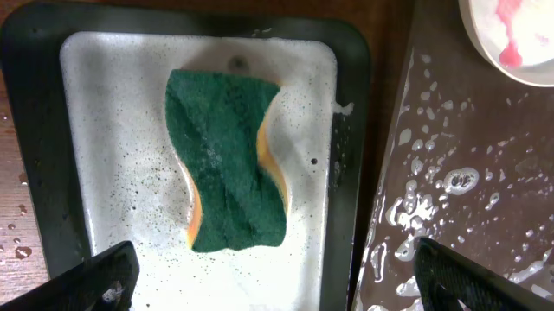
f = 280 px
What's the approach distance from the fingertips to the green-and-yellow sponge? 3.3 in.
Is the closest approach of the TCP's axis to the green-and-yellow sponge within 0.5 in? No.
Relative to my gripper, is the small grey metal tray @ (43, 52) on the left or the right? Left.
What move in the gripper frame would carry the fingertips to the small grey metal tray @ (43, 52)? Left: 5.5 in; up: 2.2 in; forward: 4.1 in.
